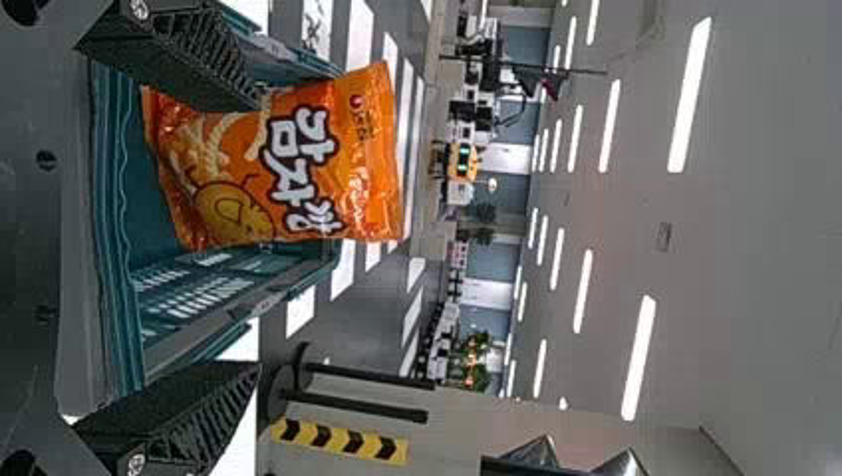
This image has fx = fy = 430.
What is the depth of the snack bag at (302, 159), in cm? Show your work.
Actual span ≈ 21.8 cm
Edges: (159, 174), (394, 150)
Span in pixels = √((394 - 159)² + (174 - 150)²) = 236 px
Depth = focal length × actual span / span in pixels = 430 × 21.8 / 236 = 39.7 cm
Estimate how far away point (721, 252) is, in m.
2.90
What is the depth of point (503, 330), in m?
12.75
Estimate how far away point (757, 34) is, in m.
2.80
